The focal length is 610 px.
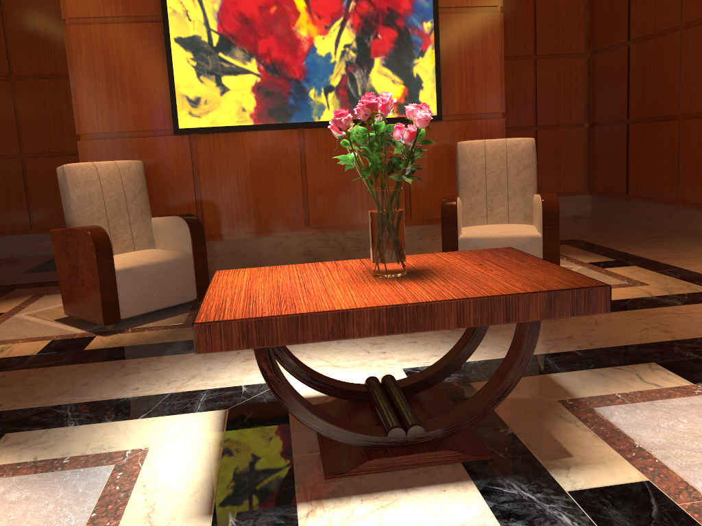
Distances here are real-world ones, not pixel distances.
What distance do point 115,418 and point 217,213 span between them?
244 centimetres

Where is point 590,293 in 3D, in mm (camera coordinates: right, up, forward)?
(676, -155, 1715)

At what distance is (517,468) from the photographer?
1792 millimetres

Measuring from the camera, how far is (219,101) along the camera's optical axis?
4.40 metres

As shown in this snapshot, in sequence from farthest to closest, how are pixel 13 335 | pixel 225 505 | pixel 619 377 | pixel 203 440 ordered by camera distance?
pixel 13 335 → pixel 619 377 → pixel 203 440 → pixel 225 505

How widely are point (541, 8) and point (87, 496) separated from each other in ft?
22.3

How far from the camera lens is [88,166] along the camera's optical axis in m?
3.82

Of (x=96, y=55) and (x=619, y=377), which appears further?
(x=96, y=55)

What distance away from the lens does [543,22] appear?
6921mm

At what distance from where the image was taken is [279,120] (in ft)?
14.7

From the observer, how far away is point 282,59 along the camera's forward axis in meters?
4.42

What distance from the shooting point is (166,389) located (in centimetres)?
256

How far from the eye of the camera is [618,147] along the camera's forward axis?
6625 millimetres

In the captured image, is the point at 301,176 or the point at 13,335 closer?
the point at 13,335

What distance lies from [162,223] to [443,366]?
2455 millimetres

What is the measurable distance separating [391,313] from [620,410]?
3.42 ft

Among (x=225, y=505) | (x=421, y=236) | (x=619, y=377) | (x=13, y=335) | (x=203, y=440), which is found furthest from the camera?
(x=421, y=236)

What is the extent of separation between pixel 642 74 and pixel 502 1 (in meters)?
2.28

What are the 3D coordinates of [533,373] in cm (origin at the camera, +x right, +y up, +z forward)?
(75, -56, 250)

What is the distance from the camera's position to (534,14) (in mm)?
6918

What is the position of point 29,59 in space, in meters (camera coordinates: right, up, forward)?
(-3.30, 1.84, 6.25)

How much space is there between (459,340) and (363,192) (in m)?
2.54

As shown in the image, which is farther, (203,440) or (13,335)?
(13,335)
